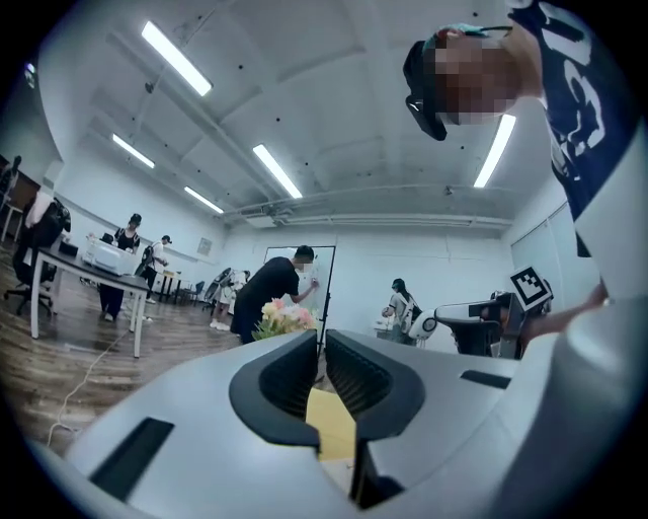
1. Let me know the depth of the point at (457,251).
[1] 2.67 m
[2] 4.88 m
[1] 2.67 m
2. Measure how far the point at (282,203) and the point at (213,177) are from each other.
[1] 4.02 m
[2] 2.17 m
[2] 2.17 m
3. Which sits further from the lens, the point at (206,232) or the point at (215,181)?
[1] the point at (215,181)
[2] the point at (206,232)
[2] the point at (206,232)
4. Please compute the straight-line distance between the point at (215,181) and the point at (206,232).
[1] 2.17 m
[2] 8.06 m
[3] 1.13 m
[4] 4.19 m
[1] 2.17 m
5. Identify whichever of the point at (276,240) and the point at (322,221) lies farther from the camera.
[1] the point at (322,221)
[2] the point at (276,240)
[2] the point at (276,240)
6. Tell me the distance from the viewpoint to the point at (282,203).
[1] 1.87 m
[2] 4.04 m
[2] 4.04 m
